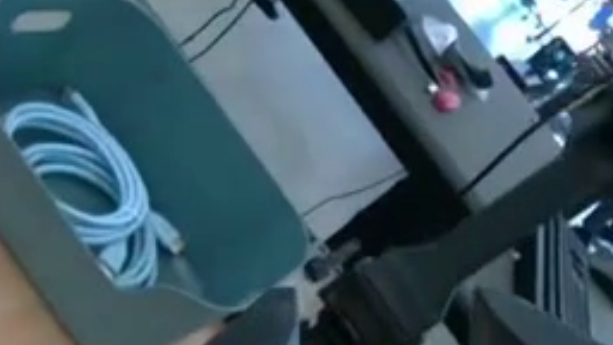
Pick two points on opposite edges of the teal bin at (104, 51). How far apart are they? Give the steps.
Physical size ≈ 20.1 cm
Edges: (3, 239), (207, 92)
Size in the image = √((207 - 3)² + (239 - 92)²) = 251 px
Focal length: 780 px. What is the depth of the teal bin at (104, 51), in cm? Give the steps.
Depth = focal length · physical size / size in the image = 780 · 20.1 / 251 = 62.5 cm
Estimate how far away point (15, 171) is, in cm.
52.9
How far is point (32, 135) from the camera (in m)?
0.620
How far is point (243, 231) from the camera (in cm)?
65.2
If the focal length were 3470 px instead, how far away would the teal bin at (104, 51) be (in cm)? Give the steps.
Depth = focal length · physical size / size in the image = 3470 · 20.1 / 251 = 277.9 cm
